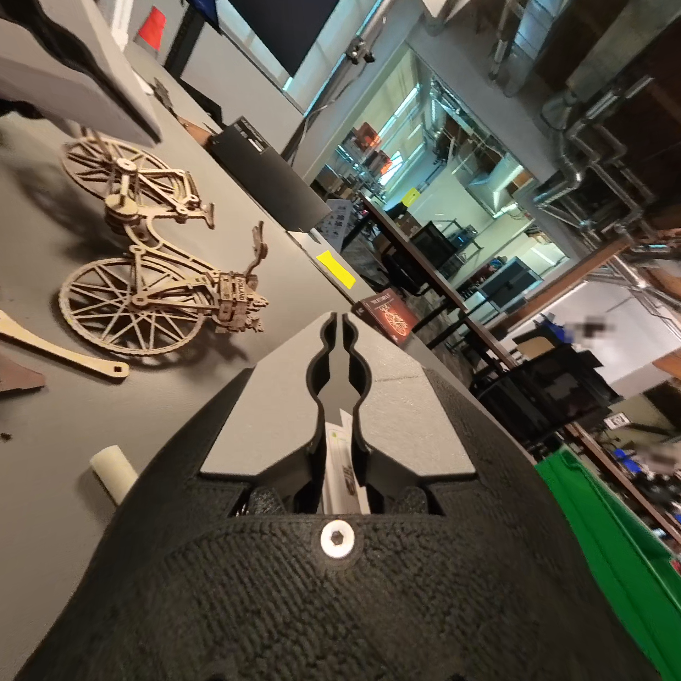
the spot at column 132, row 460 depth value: 123 millimeters.
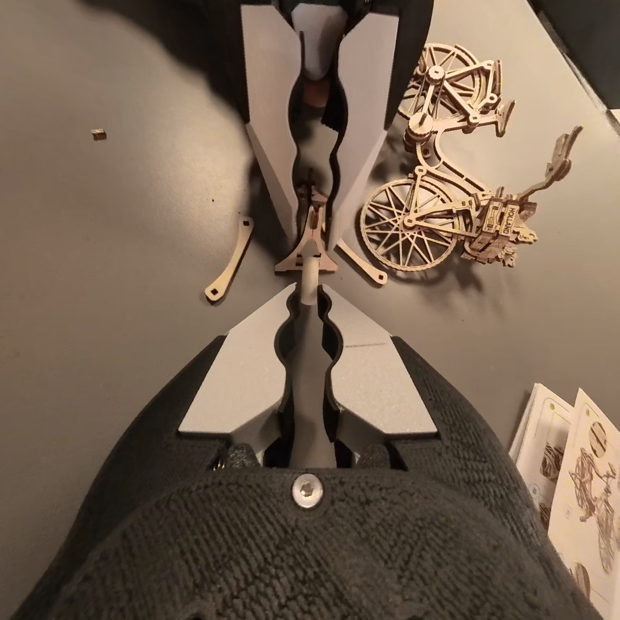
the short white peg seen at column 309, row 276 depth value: 149 millimeters.
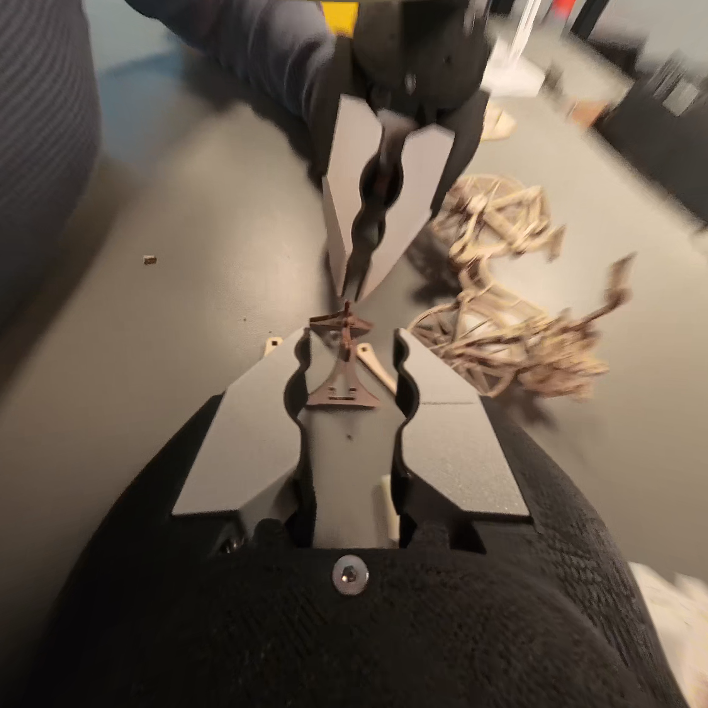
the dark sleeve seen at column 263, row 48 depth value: 274 millimeters.
